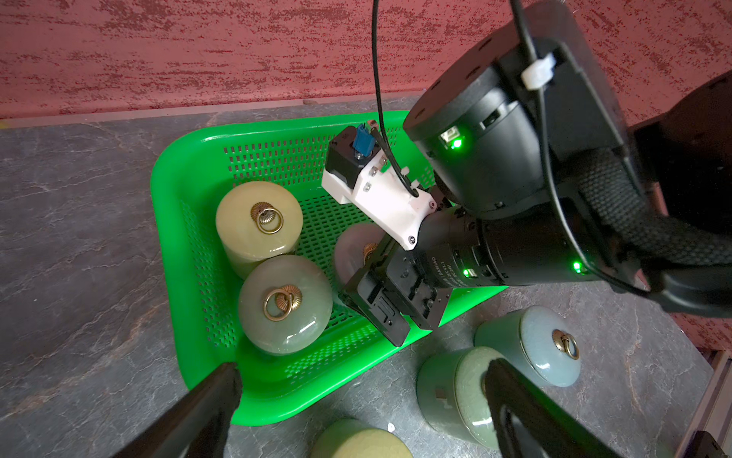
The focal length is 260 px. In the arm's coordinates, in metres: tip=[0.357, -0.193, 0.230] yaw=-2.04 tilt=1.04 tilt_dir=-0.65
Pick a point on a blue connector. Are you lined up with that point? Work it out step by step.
Blue connector: at (361, 139)
Where the gripper would land, going straight down: (317, 383)
Error right in the picture ≈ 0.005 m
Error up in the picture ≈ 0.137 m
Picture right, in the arm's axes = (cos(yaw), sin(yaw)) = (cos(-2.04), sin(-2.04)) = (-0.452, -0.892)
Picture up, in the arm's axes = (-sin(yaw), cos(yaw)) = (0.892, -0.452)
Move = error right * picture right + error up * picture up = 0.005 * (-0.452, -0.892) + 0.137 * (0.892, -0.452) = (0.120, -0.066) m
Goal = tip + move = (0.357, -0.193) + (0.120, -0.066) = (0.477, -0.259) m
Length of the move = sqrt(0.120^2 + (-0.066)^2) = 0.137 m
Lined up (within 0.02 m)? 0.137 >= 0.02, so no
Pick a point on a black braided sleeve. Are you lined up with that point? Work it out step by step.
Black braided sleeve: at (617, 210)
Where the gripper would land, going straight down: (317, 383)
Error right in the picture ≈ 0.095 m
Error up in the picture ≈ 0.052 m
Picture right, in the arm's axes = (cos(yaw), sin(yaw)) = (cos(-2.04), sin(-2.04)) = (-0.452, -0.892)
Picture up, in the arm's axes = (-sin(yaw), cos(yaw)) = (0.892, -0.452)
Move = error right * picture right + error up * picture up = 0.095 * (-0.452, -0.892) + 0.052 * (0.892, -0.452) = (0.003, -0.108) m
Goal = tip + move = (0.357, -0.193) + (0.003, -0.108) = (0.360, -0.301) m
Length of the move = sqrt(0.003^2 + (-0.108)^2) = 0.108 m
Lined up (within 0.02 m)? 0.108 >= 0.02, so no
